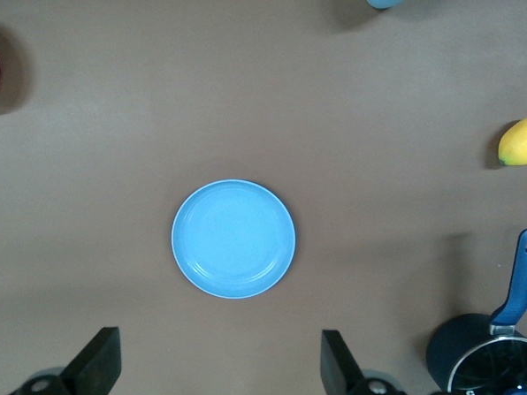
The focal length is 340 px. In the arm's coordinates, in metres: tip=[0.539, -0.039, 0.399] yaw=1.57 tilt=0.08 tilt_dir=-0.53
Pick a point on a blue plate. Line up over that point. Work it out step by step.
Blue plate: at (232, 239)
Where the gripper would land: (246, 205)
Gap right in the picture ≈ -0.024 m
Gap up in the picture ≈ -0.055 m
Picture right, in the arm's axes = (cos(yaw), sin(yaw)) = (cos(1.57), sin(1.57)) = (0.001, 1.000)
Picture up, in the arm's axes = (-sin(yaw), cos(yaw)) = (-1.000, 0.001)
Move = gap right * picture right + gap up * picture up = -0.024 * (0.001, 1.000) + (-0.055) * (-1.000, 0.001) = (0.055, -0.024) m
New position = tip + move = (0.539, -0.039) + (0.055, -0.024) = (0.594, -0.063) m
Length of the move = sqrt(0.055^2 + (-0.024)^2) = 0.060 m
Already lined up (within 0.02 m)? 0.060 >= 0.02, so no
